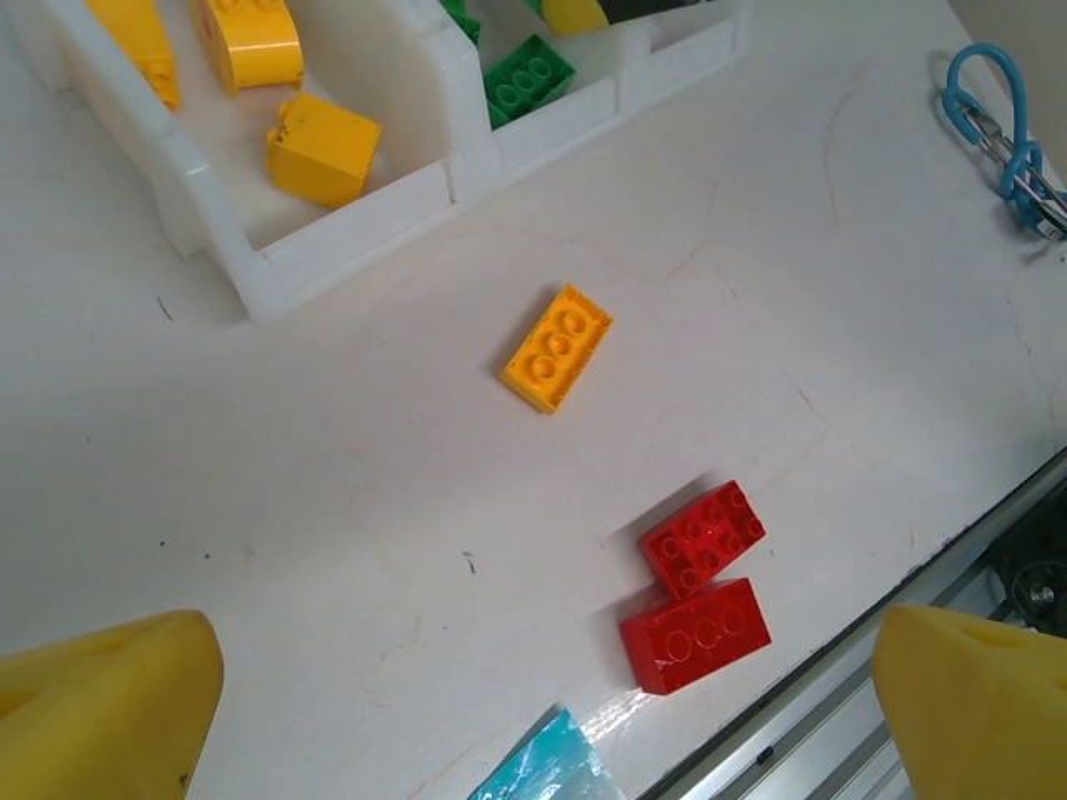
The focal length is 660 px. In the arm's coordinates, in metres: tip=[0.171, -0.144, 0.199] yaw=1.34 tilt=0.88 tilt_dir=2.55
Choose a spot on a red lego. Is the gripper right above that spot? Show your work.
Red lego: pixel (684, 640)
Going straight down, the gripper lands at: (359, 647)
Offset right in the image ~ 0.137 m
Offset up in the image ~ 0.000 m
Image right, in the arm's axes = (cos(yaw), sin(yaw)) = (cos(1.34), sin(1.34)) = (0.229, 0.973)
Image up, in the arm's axes = (-sin(yaw), cos(yaw)) = (-0.973, 0.229)
Move = offset right * image right + offset up * image up = 0.137 * (0.229, 0.973) + 0.000 * (-0.973, 0.229) = (0.031, 0.133) m
Goal = tip + move = (0.171, -0.144) + (0.031, 0.133) = (0.202, -0.011) m
Distance to move = sqrt(0.031**2 + 0.133**2) = 0.137 m
Lined up (within 0.02 m)? 0.137 >= 0.02, so no
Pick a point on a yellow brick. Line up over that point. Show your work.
Yellow brick: pixel (542, 374)
Going straight down, the gripper lands at: (359, 647)
Offset right in the image ~ 0.075 m
Offset up in the image ~ 0.122 m
Image right, in the arm's axes = (cos(yaw), sin(yaw)) = (cos(1.34), sin(1.34)) = (0.229, 0.973)
Image up, in the arm's axes = (-sin(yaw), cos(yaw)) = (-0.973, 0.229)
Move = offset right * image right + offset up * image up = 0.075 * (0.229, 0.973) + 0.122 * (-0.973, 0.229) = (-0.102, 0.101) m
Goal = tip + move = (0.171, -0.144) + (-0.102, 0.101) = (0.069, -0.043) m
Distance to move = sqrt((-0.102)**2 + 0.101**2) = 0.144 m
Lined up before moving (within 0.02 m)? 0.144 >= 0.02, so no
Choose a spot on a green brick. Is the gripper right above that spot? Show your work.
Green brick: pixel (536, 75)
Going straight down, the gripper lands at: (359, 647)
Offset right in the image ~ 0.064 m
Offset up in the image ~ 0.285 m
Image right, in the arm's axes = (cos(yaw), sin(yaw)) = (cos(1.34), sin(1.34)) = (0.229, 0.973)
Image up, in the arm's axes = (-sin(yaw), cos(yaw)) = (-0.973, 0.229)
Move = offset right * image right + offset up * image up = 0.064 * (0.229, 0.973) + 0.285 * (-0.973, 0.229) = (-0.263, 0.128) m
Goal = tip + move = (0.171, -0.144) + (-0.263, 0.128) = (-0.092, -0.016) m
Distance to move = sqrt((-0.263)**2 + 0.128**2) = 0.292 m
Lined up (within 0.02 m)? 0.292 >= 0.02, so no
